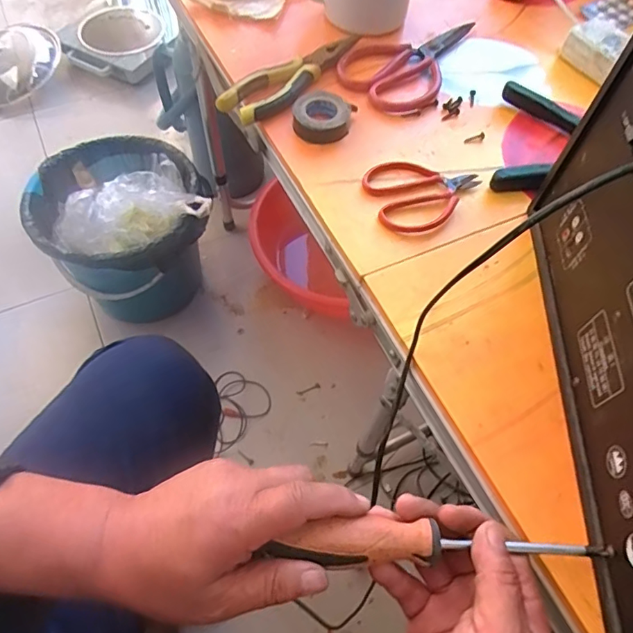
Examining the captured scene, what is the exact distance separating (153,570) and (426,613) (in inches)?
6.58

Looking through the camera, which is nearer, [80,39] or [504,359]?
[504,359]

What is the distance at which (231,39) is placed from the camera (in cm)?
56.0

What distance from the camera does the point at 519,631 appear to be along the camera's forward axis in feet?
0.820

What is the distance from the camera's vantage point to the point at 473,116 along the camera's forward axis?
502mm

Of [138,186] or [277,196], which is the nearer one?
[138,186]

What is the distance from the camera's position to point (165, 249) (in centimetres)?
81.5

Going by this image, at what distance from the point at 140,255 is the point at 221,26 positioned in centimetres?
37.2

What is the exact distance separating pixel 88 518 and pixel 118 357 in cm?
20.4

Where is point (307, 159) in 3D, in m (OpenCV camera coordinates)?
(-0.009, -0.149, 0.474)

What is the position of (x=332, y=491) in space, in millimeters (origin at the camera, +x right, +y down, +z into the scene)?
(9, 101, 289)

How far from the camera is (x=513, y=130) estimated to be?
0.491 meters

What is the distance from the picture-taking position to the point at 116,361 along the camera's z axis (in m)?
0.461

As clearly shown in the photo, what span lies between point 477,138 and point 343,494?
364 mm

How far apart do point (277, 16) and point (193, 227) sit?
0.352 metres

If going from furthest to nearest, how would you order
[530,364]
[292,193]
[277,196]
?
[277,196], [292,193], [530,364]

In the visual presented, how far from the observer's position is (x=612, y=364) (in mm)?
306

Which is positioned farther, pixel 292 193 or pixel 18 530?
pixel 292 193

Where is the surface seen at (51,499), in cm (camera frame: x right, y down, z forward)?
(-15.3, 10.5, 28.8)

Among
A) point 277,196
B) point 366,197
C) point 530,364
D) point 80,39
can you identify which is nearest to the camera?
point 530,364

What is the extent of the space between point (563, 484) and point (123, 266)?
2.300ft

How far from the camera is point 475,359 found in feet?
1.209

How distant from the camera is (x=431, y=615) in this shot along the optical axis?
12.06 inches
